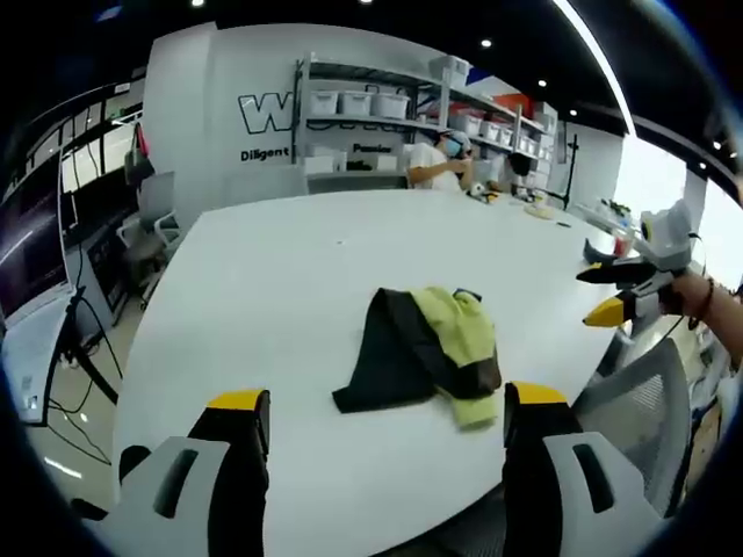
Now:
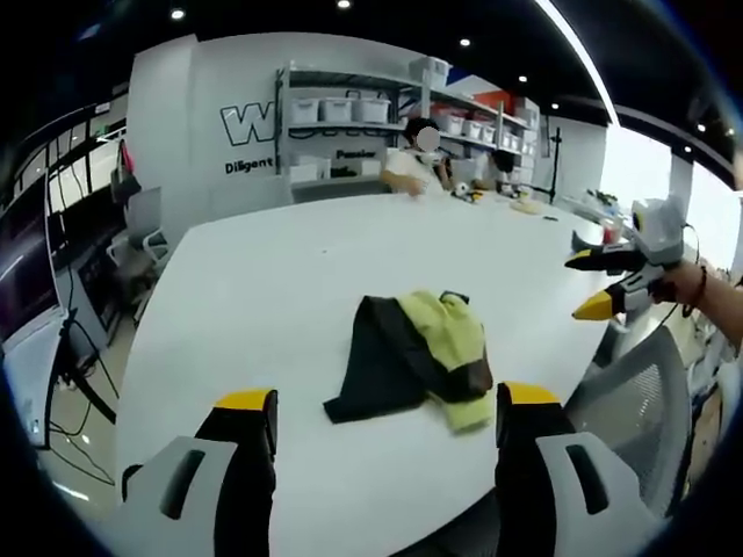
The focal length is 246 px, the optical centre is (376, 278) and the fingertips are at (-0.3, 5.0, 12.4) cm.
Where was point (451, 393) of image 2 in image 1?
[459, 390]
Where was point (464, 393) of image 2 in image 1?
[473, 390]
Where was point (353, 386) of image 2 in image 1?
[363, 377]
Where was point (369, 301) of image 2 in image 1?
[384, 293]
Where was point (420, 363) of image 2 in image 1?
[431, 358]
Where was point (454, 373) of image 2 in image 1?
[464, 370]
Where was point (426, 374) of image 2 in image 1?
[436, 368]
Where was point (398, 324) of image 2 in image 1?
[412, 318]
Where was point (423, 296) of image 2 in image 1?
[437, 292]
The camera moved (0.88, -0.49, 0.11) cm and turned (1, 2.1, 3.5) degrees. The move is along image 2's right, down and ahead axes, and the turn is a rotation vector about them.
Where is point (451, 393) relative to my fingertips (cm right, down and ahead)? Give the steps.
Match in image 1: (459, 390)
Lens distortion: too large to triangulate
Estimated depth ≈ 24.4 cm
Right of the camera ≈ 8.3 cm
Down from the camera ≈ 12.9 cm
From the fingertips = (right, down, depth) - fingertips = (8.3, 12.9, 24.4) - (-0.3, 5.0, 12.4) = (8.6, 7.9, 12.0) cm
Between the fingers? no
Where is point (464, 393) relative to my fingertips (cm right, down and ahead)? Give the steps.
Match in image 1: (473, 390)
Lens distortion: too large to triangulate
Estimated depth ≈ 23.9 cm
Right of the camera ≈ 9.8 cm
Down from the camera ≈ 12.9 cm
From the fingertips = (right, down, depth) - fingertips = (9.8, 12.9, 23.9) - (-0.3, 5.0, 12.4) = (10.1, 7.9, 11.5) cm
Between the fingers? no
